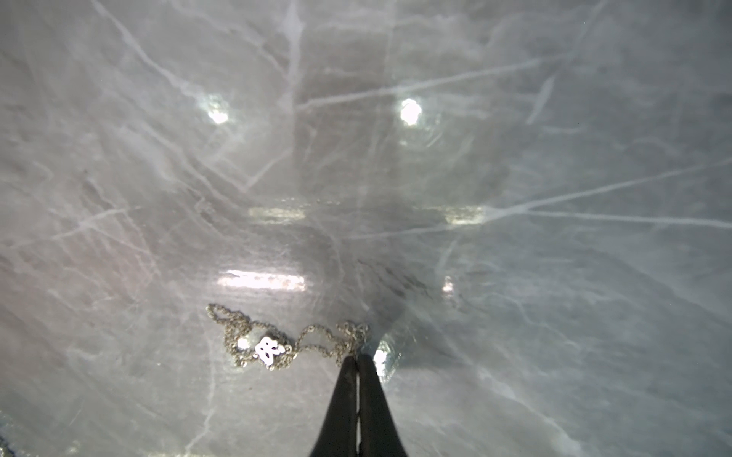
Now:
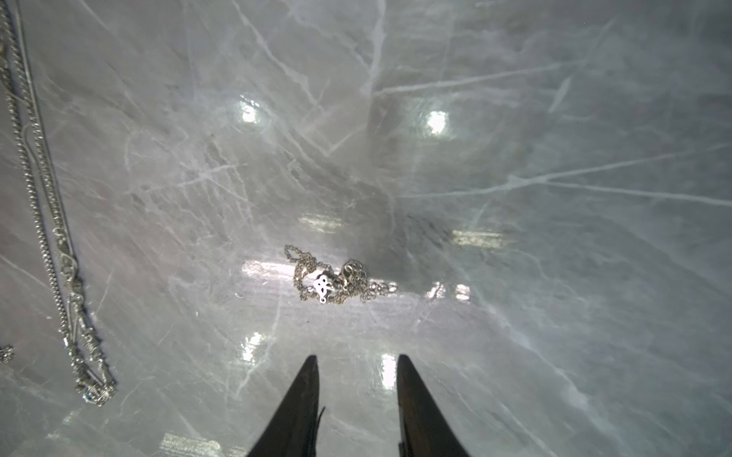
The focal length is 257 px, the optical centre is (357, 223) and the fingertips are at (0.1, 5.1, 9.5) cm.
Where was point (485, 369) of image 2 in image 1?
[465, 424]
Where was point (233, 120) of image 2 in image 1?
[111, 150]
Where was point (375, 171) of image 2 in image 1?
[310, 208]
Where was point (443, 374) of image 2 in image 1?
[417, 432]
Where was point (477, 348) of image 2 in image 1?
[455, 403]
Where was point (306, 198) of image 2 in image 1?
[226, 246]
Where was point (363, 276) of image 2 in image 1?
[313, 334]
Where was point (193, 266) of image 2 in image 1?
[94, 335]
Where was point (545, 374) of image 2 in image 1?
[532, 424]
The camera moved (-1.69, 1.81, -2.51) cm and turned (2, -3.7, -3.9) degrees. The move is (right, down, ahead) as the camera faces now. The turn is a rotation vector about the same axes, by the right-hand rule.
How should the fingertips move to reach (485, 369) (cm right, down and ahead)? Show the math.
In image 1: (465, 424)
Lens distortion: small
Without the rotation = (465, 424) rotated by (-2, 3.7, 3.9) degrees = (473, 453)
Shift in y = 453 - 369 = 84 px
Pixels from centre = 453 - 223 = 230 px
Depth = (focal length * move down - pixels from centre * move ahead) / shift = (257 * 1.81 - 230 * (-2.51)) / 84 = (465.17 - (-577.3)) / 84 = 1042.47 / 84 = 12.4 cm
Right of the camera ~ 6.2 cm
Down from the camera ~ 6.6 cm
Offset = (right, down, depth) - fingertips = (6.2, 6.6, 12.4) - (0.1, 5.1, 9.5) = (6.1, 1.5, 2.9) cm
Would closing now pinch that exact spot? no
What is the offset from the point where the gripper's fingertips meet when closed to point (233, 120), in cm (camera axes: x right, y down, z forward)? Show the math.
In image 1: (111, 150)
Lens distortion: small
Without the rotation = (111, 150) rotated by (-2, 3.7, 3.9) degrees = (148, 148)
Shift in x = 148 - 233 = -85 px
Pixels from centre = 148 - 357 = -209 px
Depth = (focal length * move right - pixels from centre * move ahead) / shift = (257 * (-1.69) - (-209) * (-2.51)) / (-85) = (-434.33 - 524.59) / (-85) = -958.92 / (-85) = 11.3 cm
Right of the camera ~ -5.5 cm
Down from the camera ~ -4.2 cm
Offset = (right, down, depth) - fingertips = (-5.5, -4.2, 11.3) - (0.1, 5.1, 9.5) = (-5.6, -9.3, 1.8) cm
Would closing now pinch that exact spot? no
